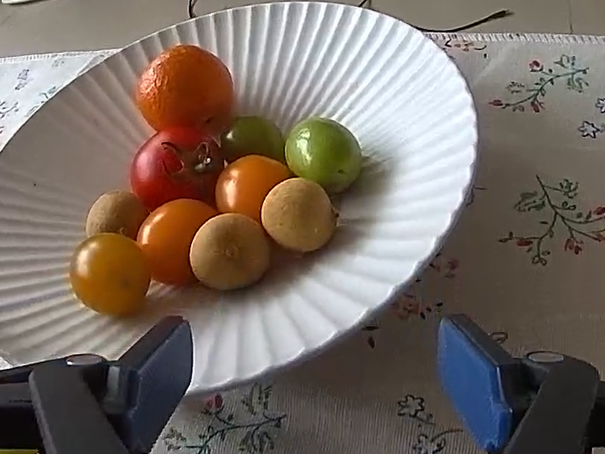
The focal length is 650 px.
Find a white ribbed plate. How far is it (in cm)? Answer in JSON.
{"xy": [361, 69], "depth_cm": 27.2}
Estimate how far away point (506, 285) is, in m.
0.221
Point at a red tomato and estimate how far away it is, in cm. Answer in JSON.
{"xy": [181, 161], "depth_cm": 24.3}
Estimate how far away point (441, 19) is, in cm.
94.9
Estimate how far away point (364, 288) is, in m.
0.185
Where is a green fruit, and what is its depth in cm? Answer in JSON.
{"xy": [322, 148], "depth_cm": 22.9}
